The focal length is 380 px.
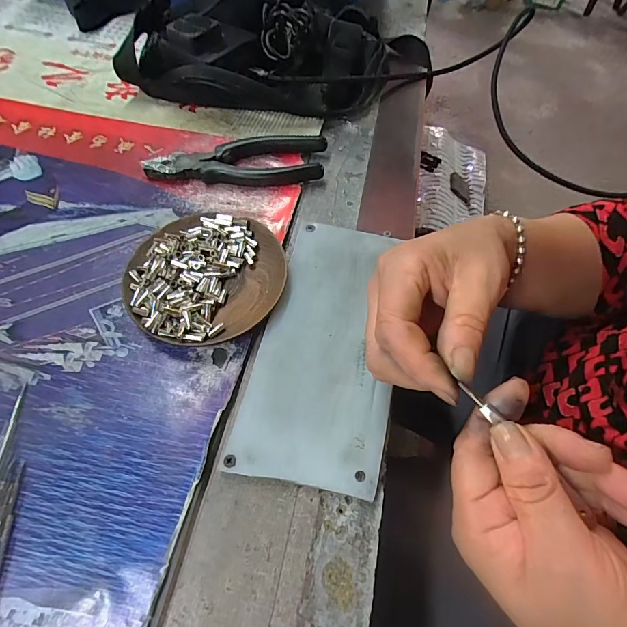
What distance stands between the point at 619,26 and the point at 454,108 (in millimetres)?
1285

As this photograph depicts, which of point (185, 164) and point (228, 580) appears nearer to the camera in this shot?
point (228, 580)

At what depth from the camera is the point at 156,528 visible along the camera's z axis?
212mm

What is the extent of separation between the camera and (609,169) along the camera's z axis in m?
1.314

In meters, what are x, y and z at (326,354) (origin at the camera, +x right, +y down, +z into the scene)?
(0.009, 0.028, 0.261)

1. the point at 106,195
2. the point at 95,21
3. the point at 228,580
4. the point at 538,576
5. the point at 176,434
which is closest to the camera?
the point at 538,576

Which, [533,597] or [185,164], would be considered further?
[185,164]

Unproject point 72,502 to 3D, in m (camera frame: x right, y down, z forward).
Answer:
(-0.139, 0.109, 0.219)

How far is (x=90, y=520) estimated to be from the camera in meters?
0.215

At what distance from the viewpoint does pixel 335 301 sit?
0.285 m

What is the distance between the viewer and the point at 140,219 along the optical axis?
1.063ft

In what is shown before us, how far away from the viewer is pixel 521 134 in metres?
1.387

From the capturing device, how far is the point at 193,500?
0.219m

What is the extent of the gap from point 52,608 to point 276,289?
217 millimetres

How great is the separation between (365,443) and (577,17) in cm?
266.3

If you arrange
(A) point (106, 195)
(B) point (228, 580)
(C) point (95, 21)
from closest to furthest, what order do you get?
(B) point (228, 580), (A) point (106, 195), (C) point (95, 21)

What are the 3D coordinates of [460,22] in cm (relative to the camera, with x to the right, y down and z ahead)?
(69.9, -139.0, 181.2)

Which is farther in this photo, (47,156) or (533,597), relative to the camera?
(47,156)

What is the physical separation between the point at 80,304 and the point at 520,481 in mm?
300

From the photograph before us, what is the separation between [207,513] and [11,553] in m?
0.104

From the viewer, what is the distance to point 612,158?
52.73 inches

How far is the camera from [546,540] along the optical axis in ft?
0.510

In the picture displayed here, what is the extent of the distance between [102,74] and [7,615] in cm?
48.6
